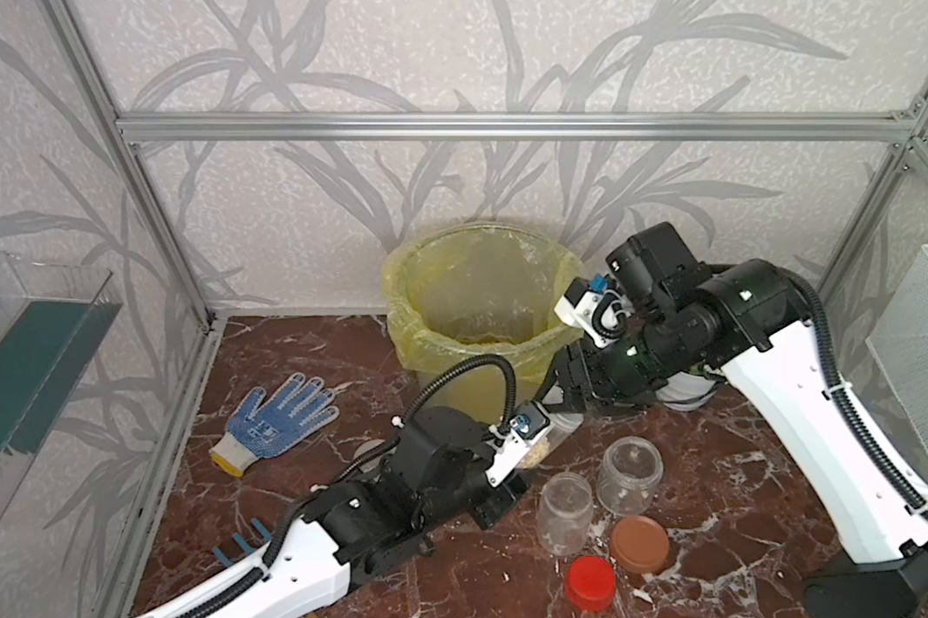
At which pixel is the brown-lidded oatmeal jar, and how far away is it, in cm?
(627, 479), 89.1 cm
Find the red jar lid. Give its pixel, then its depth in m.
(590, 582), 0.886 m
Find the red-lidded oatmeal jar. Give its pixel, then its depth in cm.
(563, 512), 84.2 cm
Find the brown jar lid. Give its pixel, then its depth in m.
(638, 546), 0.921 m
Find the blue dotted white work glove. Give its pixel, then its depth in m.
(259, 431), 1.059 m
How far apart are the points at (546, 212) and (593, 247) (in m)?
0.118
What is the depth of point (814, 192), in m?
1.079
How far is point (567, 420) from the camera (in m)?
0.684
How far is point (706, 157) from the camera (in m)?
1.029
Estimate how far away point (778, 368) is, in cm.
48.5
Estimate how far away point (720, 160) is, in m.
1.037
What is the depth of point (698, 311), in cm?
49.6
